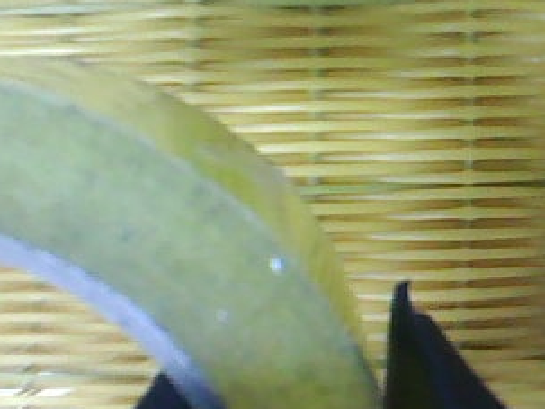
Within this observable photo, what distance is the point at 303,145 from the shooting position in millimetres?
230

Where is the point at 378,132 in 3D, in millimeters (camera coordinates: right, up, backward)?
(28, 19, -231)

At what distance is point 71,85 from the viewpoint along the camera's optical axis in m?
0.092

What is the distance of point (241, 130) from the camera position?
9.14 inches

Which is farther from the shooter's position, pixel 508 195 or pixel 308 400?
pixel 508 195

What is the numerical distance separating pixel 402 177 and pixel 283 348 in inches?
5.77

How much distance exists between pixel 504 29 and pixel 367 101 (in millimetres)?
40

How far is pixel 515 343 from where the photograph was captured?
0.230 m

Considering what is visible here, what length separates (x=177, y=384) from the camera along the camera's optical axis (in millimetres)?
93

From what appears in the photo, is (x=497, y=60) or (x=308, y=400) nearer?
(x=308, y=400)

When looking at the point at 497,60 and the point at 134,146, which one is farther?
the point at 497,60

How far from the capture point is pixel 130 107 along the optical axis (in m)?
0.094

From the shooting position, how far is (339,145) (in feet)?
0.753

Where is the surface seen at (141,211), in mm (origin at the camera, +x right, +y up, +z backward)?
(-13, -1, -85)

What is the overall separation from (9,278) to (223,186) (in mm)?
165

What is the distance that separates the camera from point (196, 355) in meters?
0.088

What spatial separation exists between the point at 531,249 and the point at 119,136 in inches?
6.51

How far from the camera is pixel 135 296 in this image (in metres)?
0.087

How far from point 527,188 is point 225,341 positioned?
15.6cm

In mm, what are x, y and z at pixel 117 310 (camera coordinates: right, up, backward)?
(-15, -10, -88)
